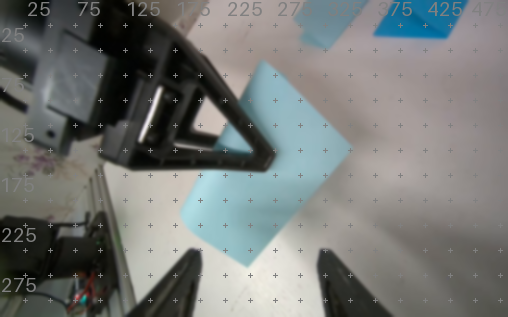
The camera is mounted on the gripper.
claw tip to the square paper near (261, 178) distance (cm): 4.7
